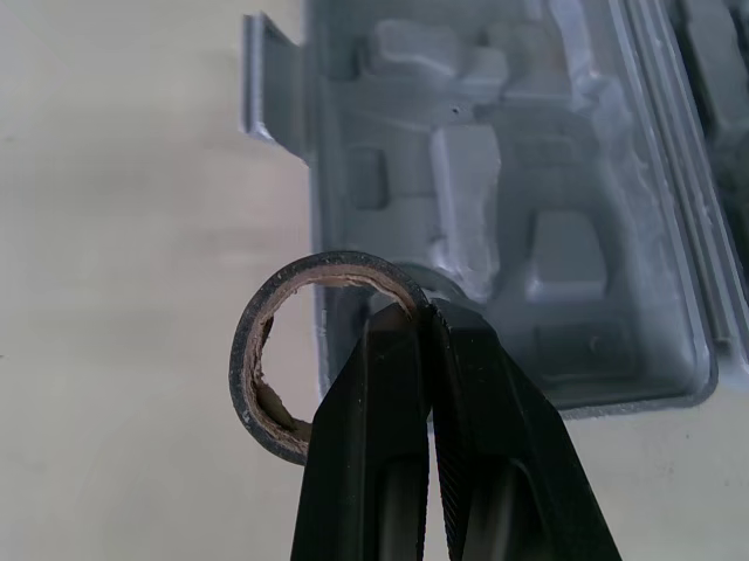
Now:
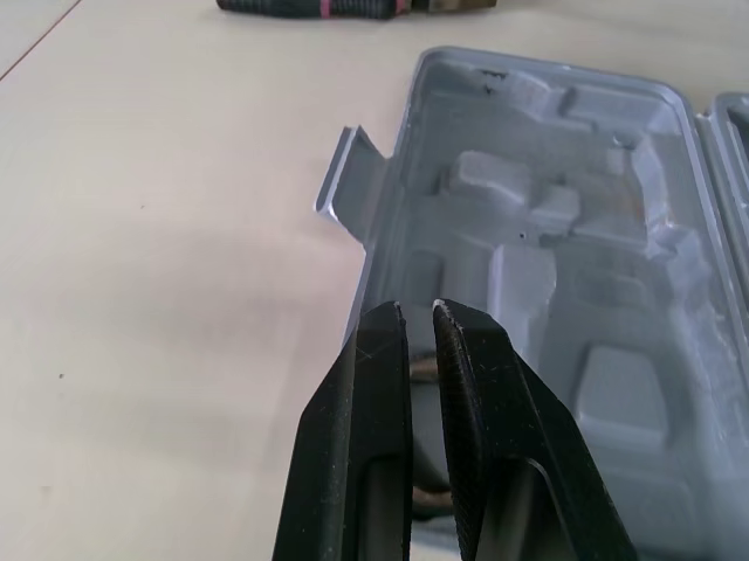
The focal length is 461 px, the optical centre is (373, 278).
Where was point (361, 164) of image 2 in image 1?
[274, 60]
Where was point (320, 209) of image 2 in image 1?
[248, 131]
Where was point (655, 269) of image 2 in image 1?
[581, 122]
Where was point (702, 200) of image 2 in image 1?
[621, 42]
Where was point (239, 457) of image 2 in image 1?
hidden
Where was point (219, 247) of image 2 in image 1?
[134, 186]
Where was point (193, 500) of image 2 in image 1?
[206, 449]
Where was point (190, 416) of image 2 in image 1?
[171, 374]
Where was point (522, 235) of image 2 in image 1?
[455, 110]
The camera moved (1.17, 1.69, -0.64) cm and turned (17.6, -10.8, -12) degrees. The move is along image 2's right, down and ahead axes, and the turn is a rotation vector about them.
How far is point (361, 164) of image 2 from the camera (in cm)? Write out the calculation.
Match in image 1: (274, 60)
Lens distortion: small
Corrected for the turn = (274, 60) rotated by (-17.6, 10.8, 12) degrees = (396, 212)
Parallax in y = 212 - 164 = 48 px
Pixels from centre = 212 - 278 = -66 px
Depth = (focal length * move down - pixels from centre * move ahead) / parallax = (461 * 1.69 - (-66) * (-0.64)) / 48 = (779.09 - 42.24) / 48 = 736.85 / 48 = 15.4 cm
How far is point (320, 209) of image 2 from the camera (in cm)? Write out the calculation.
Match in image 1: (248, 131)
Lens distortion: small
Corrected for the turn = (248, 131) rotated by (-17.6, 10.8, 12) degrees = (358, 267)
Parallax in y = 267 - 209 = 58 px
Pixels from centre = 267 - 278 = -11 px
Depth = (focal length * move down - pixels from centre * move ahead) / parallax = (461 * 1.69 - (-11) * (-0.64)) / 58 = (779.09 - 7.04) / 58 = 772.05 / 58 = 13.3 cm
